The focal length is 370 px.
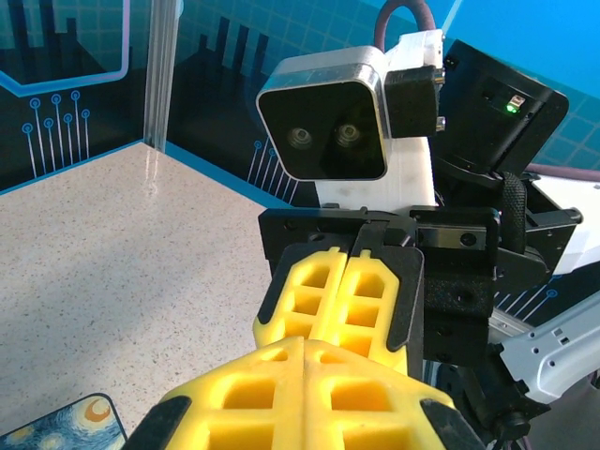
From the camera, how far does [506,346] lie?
0.407m

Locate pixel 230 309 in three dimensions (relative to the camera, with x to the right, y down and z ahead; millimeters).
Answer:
(-104, 127, 542)

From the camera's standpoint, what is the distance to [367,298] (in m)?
0.118

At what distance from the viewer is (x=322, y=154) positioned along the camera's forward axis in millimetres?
140

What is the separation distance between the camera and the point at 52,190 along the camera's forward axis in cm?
62.0

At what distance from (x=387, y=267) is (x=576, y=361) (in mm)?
362

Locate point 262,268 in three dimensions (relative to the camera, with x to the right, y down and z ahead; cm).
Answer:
(-6.4, 7.6, 62.9)

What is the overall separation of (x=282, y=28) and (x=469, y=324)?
2.129 feet

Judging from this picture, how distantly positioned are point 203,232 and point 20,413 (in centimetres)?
35.6

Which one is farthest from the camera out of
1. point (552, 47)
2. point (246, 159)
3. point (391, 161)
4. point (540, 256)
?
point (246, 159)

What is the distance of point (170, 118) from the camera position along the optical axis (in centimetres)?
85.1

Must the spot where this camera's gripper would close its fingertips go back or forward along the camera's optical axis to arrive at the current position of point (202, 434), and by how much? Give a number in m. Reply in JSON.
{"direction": "back", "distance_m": 0.037}

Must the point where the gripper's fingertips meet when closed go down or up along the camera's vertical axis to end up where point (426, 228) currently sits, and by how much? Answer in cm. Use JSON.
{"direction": "up", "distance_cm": 3.3}

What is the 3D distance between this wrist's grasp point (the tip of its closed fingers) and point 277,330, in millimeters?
27

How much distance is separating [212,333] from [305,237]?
1.269 ft

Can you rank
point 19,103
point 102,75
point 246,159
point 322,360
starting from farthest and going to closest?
point 246,159
point 102,75
point 19,103
point 322,360

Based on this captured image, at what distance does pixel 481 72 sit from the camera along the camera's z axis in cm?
17.6

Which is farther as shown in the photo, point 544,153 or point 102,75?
point 102,75

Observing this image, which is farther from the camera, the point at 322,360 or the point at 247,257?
the point at 247,257

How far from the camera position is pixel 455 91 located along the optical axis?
0.186 meters

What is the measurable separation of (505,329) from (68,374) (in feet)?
2.348

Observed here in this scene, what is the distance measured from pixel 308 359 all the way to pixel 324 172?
0.085m

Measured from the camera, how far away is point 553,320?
1.272 ft

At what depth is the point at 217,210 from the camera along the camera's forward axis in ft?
2.341

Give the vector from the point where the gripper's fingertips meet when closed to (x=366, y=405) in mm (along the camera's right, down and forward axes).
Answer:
(12, 2, -21)

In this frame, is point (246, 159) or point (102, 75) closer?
point (102, 75)

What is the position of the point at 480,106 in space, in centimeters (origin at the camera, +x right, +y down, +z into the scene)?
(9.1, -6.0, 18.2)
